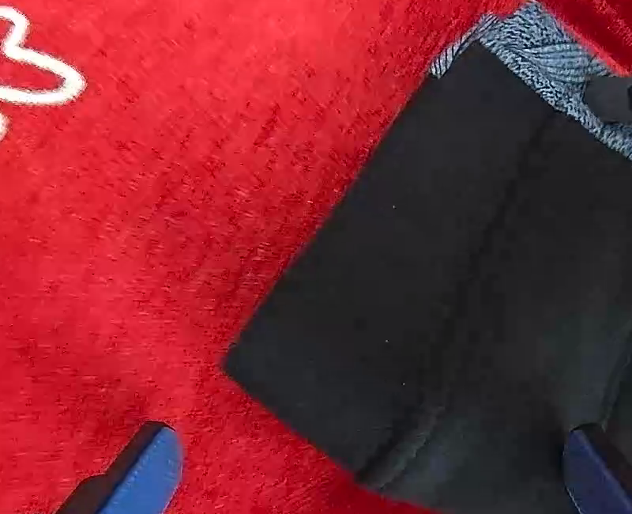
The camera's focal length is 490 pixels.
### From where the camera stands, is point (x=208, y=21) or point (x=291, y=374) closer?
Point (x=291, y=374).

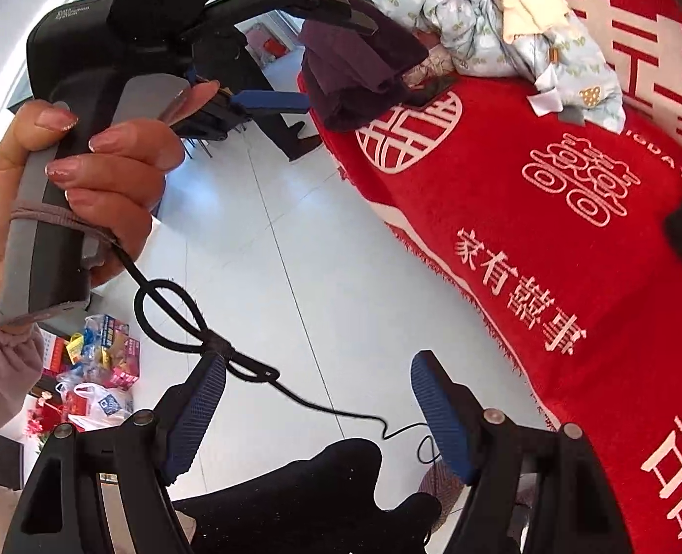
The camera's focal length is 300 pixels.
### From where the camera stands, is point (x=498, y=439) or point (x=364, y=377) closer?
Point (x=498, y=439).

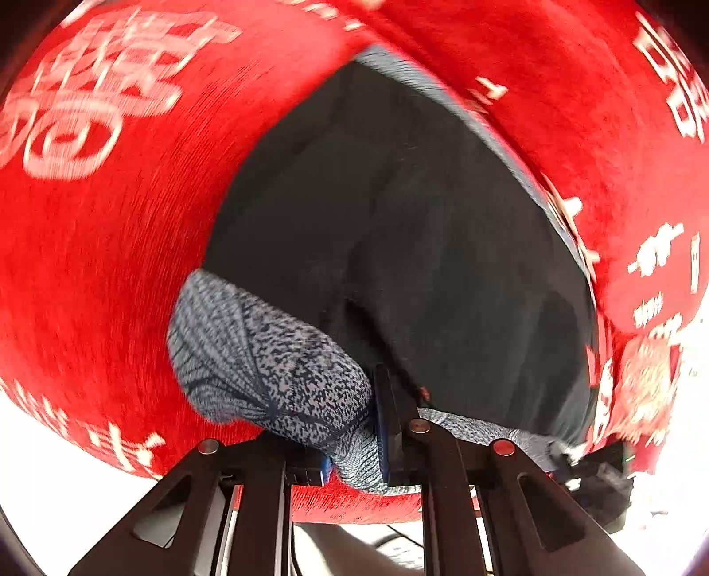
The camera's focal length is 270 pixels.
### From where the camera stands, is point (x=486, y=213) or point (x=234, y=197) closer?
Point (x=234, y=197).

